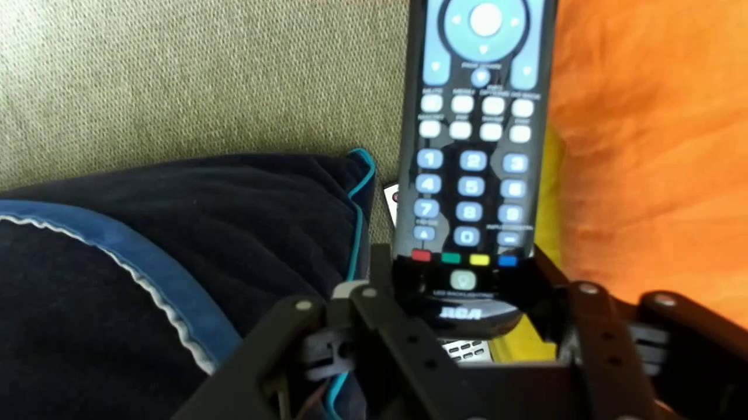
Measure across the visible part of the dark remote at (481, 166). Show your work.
True size ≈ 4.6 cm
Edges: (400, 161), (540, 171)
Size in pixels = sqrt((540 - 400)^2 + (171 - 161)^2) = 140 px
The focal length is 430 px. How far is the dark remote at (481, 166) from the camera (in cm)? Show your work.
Distance = focal length * true size / size in pixels = 430 * 4.6 / 140 = 14.1 cm
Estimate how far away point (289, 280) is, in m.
0.193
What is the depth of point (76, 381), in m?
0.127
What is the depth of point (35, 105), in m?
0.309
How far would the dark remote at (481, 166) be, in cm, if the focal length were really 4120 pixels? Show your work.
Distance = focal length * true size / size in pixels = 4120 * 4.6 / 140 = 135.4 cm
